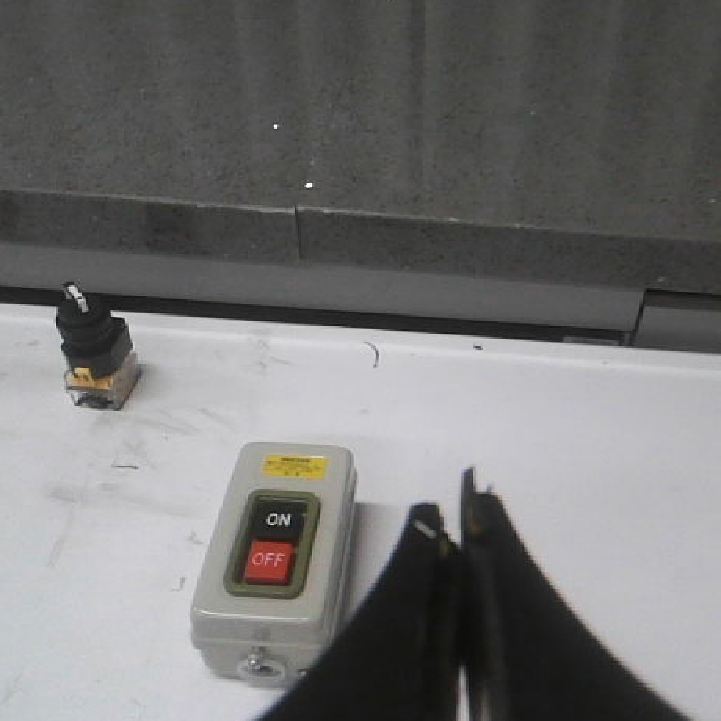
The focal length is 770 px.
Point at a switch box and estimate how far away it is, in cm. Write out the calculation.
Pixel: (268, 594)
Opposite edges: (248, 680), (306, 445)
Size in pixels = √((306 - 248)² + (680 - 445)²) = 242 px
Actual size ≈ 10.5 cm
Depth = focal length × actual size / size in pixels = 770 × 10.5 / 242 = 33.4 cm
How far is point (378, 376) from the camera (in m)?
0.49
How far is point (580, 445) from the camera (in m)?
0.46
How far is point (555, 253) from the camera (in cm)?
46.8
